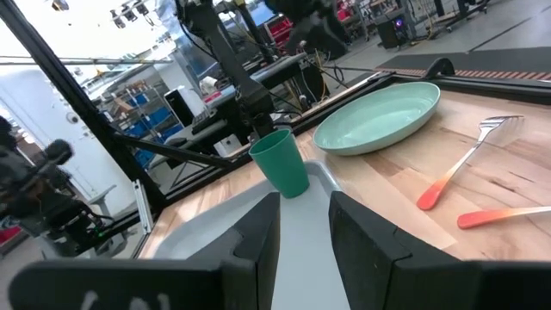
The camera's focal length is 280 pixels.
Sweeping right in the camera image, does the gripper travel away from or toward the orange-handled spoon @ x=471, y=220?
toward
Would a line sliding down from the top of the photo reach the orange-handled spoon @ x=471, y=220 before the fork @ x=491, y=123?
no
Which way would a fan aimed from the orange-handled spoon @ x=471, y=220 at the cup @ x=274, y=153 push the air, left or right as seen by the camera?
left
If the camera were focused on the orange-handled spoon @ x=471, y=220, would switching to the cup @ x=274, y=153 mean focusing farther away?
yes
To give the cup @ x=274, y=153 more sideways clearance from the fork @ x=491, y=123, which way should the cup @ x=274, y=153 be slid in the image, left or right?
left
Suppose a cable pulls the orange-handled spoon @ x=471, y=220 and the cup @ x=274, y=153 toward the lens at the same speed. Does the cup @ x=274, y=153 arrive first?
no
